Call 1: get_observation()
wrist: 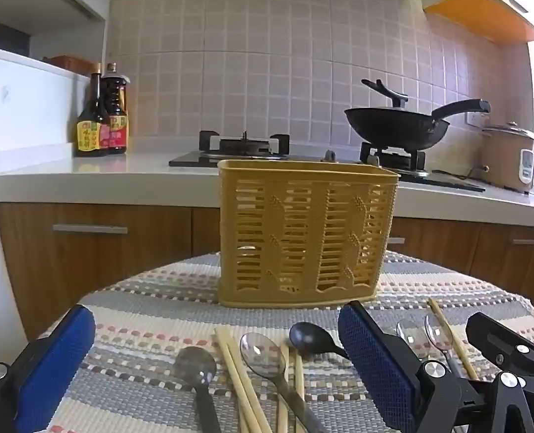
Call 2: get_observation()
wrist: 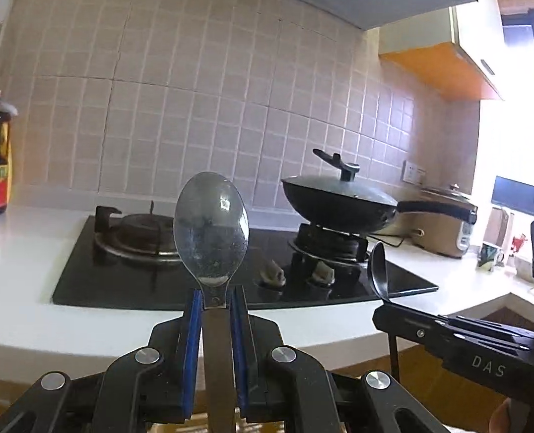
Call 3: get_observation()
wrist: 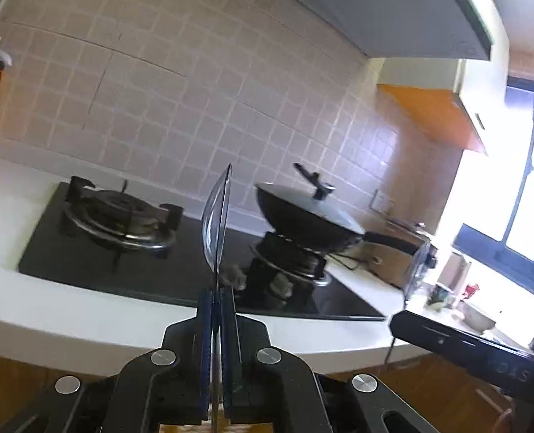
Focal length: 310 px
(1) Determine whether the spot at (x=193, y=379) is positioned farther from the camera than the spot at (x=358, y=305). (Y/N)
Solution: N
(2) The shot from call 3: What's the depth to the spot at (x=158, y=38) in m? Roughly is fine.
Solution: The depth is 0.67 m.
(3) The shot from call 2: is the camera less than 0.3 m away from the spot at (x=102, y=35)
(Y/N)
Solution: N
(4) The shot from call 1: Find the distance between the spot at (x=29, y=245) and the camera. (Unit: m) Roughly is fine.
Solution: Depth: 0.44 m.
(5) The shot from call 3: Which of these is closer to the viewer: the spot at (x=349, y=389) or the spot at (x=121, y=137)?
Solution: Going with the spot at (x=349, y=389).
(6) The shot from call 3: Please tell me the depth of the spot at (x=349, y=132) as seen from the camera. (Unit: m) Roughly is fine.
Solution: 1.08 m or so.
